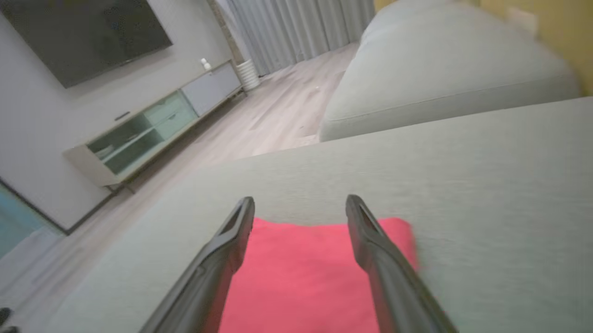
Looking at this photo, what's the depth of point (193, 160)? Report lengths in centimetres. 192.5 cm
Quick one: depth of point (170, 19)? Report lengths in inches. 99.1 in
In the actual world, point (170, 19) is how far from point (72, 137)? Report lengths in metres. 1.728 m
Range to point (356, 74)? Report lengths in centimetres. 75.4 cm
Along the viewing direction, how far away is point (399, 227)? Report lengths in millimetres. 198 mm
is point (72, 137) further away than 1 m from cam Yes
